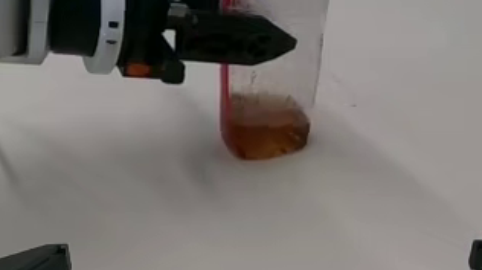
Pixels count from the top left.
The physical width of the drink located at (266, 125) comes out to 56 millimeters.
